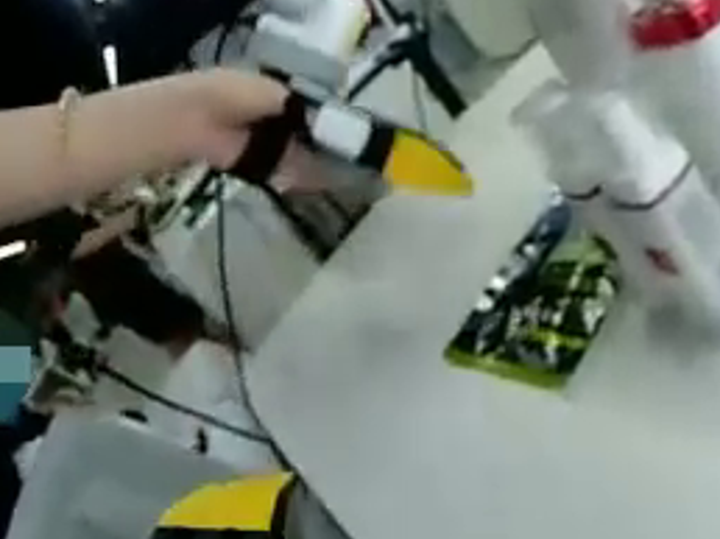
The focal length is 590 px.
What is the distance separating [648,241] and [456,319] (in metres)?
0.20

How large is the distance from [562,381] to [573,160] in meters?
0.12

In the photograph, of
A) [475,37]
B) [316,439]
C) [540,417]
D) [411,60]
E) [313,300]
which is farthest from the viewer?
[475,37]

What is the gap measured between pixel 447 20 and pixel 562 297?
13.203 feet

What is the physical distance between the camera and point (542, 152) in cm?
22.0

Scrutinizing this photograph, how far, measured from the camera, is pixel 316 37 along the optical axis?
0.36 metres

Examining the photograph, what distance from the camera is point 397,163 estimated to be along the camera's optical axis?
1.076 ft

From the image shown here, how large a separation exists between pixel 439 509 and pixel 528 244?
18.7 cm

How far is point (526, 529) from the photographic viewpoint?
22.5 centimetres

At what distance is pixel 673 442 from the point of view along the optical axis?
0.647 ft

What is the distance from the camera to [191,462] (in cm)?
37.8

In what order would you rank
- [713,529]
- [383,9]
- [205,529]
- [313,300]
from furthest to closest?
[383,9]
[313,300]
[713,529]
[205,529]

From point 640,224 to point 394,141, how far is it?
168mm

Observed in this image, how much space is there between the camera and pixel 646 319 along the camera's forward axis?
254 millimetres

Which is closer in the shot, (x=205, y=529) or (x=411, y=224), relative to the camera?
(x=205, y=529)

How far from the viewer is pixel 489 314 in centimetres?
35.7

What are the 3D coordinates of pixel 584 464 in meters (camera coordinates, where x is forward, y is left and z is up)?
(0.225, -0.088, -0.084)

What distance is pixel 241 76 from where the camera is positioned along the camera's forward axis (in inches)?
14.36

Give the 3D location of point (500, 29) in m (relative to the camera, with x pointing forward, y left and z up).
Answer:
(3.589, -0.856, 1.585)

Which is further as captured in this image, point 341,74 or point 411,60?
point 411,60

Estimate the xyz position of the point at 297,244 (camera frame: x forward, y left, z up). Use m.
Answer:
(1.903, 0.206, 0.076)

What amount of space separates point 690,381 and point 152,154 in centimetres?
33.9

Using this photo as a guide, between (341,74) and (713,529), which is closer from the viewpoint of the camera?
(713,529)
